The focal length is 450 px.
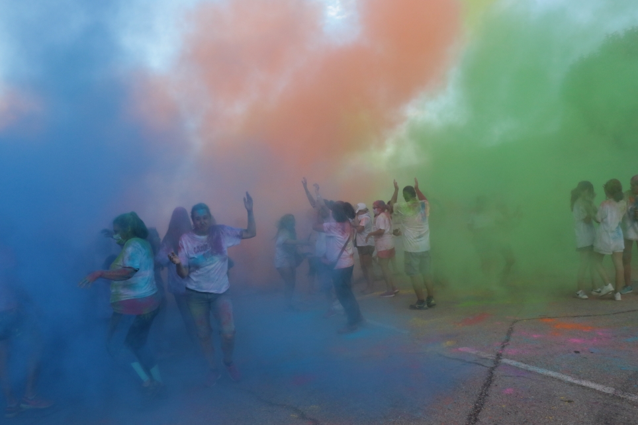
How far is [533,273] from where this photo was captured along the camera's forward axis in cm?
680

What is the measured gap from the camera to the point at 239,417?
2866 millimetres

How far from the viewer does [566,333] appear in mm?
3841

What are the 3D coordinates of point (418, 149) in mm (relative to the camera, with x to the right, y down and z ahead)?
(2034, -1293, 9328)

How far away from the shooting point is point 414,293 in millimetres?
6181

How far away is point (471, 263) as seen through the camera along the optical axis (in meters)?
6.78

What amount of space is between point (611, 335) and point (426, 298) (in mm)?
1941

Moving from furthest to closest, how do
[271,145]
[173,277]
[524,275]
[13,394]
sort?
1. [271,145]
2. [524,275]
3. [173,277]
4. [13,394]

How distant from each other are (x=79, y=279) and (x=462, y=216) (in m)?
5.94

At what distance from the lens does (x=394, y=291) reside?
6225 millimetres

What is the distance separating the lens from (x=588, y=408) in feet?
8.19

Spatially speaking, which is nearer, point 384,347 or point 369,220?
point 384,347

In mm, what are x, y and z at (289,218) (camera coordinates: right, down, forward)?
(-376, 71, 5765)

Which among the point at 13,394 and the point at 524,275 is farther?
the point at 524,275

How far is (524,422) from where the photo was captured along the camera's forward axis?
7.91ft

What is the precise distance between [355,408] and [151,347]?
2.29 meters

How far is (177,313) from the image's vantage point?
20.1 feet

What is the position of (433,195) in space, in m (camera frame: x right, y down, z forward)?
(2.22, -0.33, 8.89)

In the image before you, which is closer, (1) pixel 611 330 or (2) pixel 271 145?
(1) pixel 611 330

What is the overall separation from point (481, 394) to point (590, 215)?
323cm

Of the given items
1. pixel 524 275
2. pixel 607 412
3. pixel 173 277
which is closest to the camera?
pixel 607 412

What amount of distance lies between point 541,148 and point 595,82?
1580 mm

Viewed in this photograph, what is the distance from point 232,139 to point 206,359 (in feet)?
18.0
